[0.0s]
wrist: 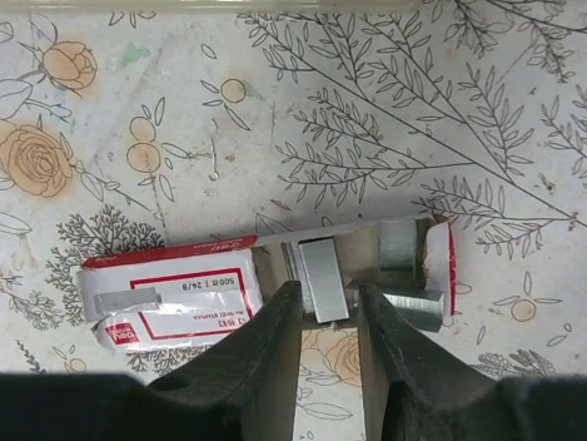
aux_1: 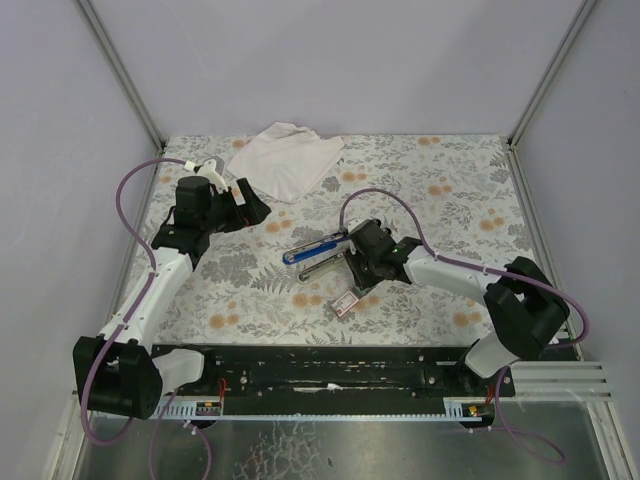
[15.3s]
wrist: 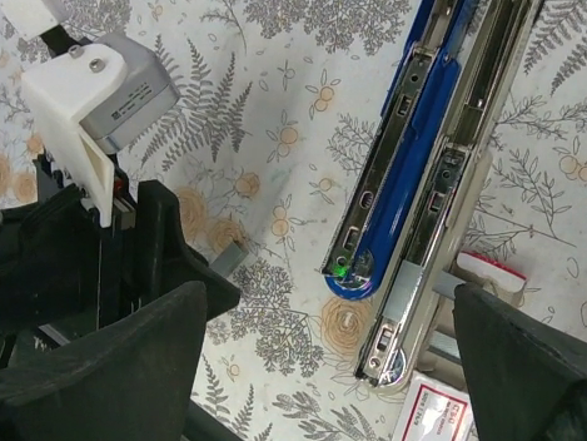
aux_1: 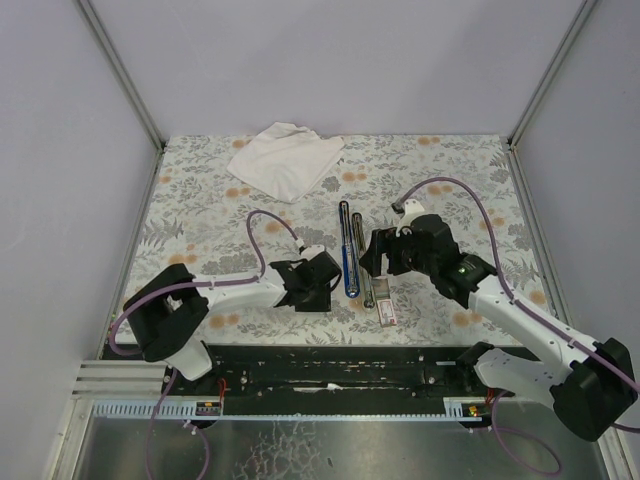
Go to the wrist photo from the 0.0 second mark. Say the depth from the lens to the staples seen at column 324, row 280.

Approximately 0.18m.

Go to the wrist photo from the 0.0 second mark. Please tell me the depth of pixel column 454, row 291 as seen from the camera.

The depth is 0.17m.

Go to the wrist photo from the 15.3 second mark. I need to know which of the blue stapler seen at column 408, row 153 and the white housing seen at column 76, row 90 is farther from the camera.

That would be the blue stapler.

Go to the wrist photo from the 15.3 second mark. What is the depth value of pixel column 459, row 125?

That's 0.25m.

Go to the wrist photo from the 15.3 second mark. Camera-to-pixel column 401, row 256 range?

It's about 0.26m away.

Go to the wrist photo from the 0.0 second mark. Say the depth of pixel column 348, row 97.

About 0.16m.

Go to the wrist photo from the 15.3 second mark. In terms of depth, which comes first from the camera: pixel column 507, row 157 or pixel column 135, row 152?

The nearer one is pixel column 507, row 157.

